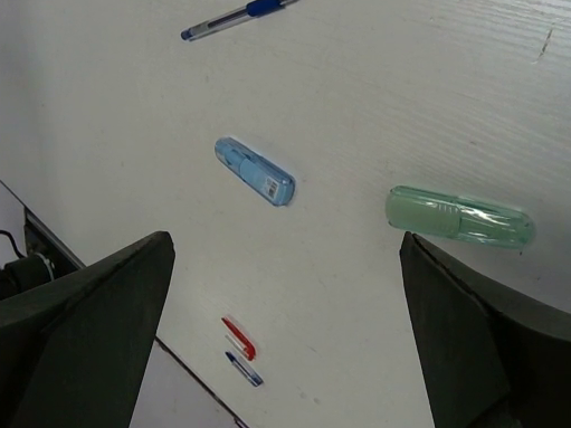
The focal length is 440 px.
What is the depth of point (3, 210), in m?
0.805
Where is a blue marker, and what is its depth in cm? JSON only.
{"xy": [272, 181], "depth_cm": 34.3}
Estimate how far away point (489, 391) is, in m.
0.079
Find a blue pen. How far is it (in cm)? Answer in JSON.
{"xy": [276, 1], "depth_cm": 30.9}
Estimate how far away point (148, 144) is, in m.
0.462
